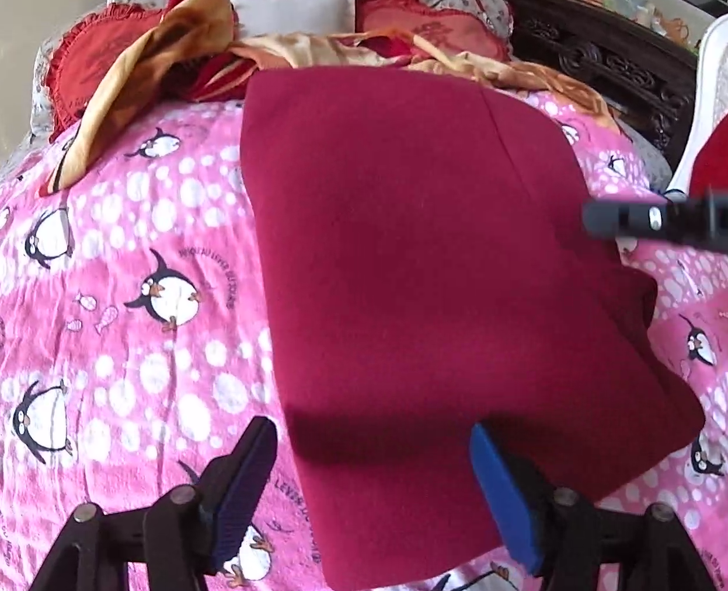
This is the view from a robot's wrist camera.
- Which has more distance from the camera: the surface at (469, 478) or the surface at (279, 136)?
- the surface at (279, 136)
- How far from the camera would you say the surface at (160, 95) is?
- 10.5 inches
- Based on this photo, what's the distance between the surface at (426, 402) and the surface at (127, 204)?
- 9.2 inches
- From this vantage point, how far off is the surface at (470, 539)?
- 4.0 inches
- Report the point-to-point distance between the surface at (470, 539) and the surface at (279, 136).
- 7.9 inches
